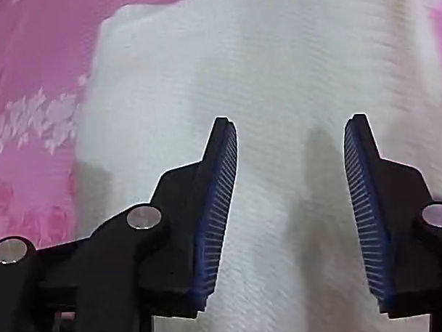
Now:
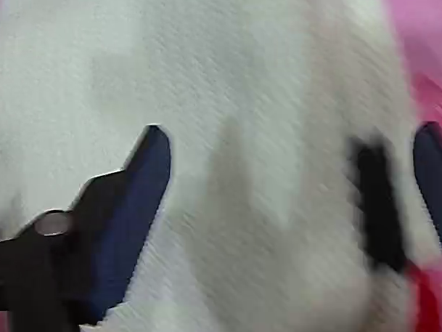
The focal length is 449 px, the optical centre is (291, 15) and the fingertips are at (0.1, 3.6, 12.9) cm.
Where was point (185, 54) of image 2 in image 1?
[279, 118]
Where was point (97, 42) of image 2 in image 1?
[192, 95]
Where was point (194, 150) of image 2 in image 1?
[284, 197]
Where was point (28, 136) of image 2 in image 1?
[122, 179]
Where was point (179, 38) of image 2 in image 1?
[274, 104]
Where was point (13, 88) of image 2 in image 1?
[108, 133]
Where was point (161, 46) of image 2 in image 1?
[255, 104]
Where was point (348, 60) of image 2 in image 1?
[414, 129]
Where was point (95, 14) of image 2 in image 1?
[191, 69]
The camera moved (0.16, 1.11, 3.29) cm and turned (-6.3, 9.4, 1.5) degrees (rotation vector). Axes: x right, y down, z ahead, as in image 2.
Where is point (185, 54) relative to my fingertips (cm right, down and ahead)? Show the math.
In image 1: (279, 118)
Lens distortion: too large to triangulate
Estimated depth ≈ 16.9 cm
Right of the camera = (x − centre x) × depth / focal length = (185 − 291) × 16.9 / 449 = -4.0 cm
Down from the camera = (y − centre y) × depth / focal length = (54 − 15) × 16.9 / 449 = 1.5 cm
Offset = (right, down, depth) − fingertips = (-4.0, 1.5, 16.9) − (0.1, 3.6, 12.9) = (-4.1, -2.1, 4.0) cm
Between the fingers? no
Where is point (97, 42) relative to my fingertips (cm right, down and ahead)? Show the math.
In image 1: (192, 95)
Lens distortion: too large to triangulate
Estimated depth ≈ 18.8 cm
Right of the camera ≈ -8.7 cm
Down from the camera ≈ 1.2 cm
Offset = (right, down, depth) − fingertips = (-8.7, 1.2, 18.8) − (0.1, 3.6, 12.9) = (-8.8, -2.4, 5.9) cm
Between the fingers? no
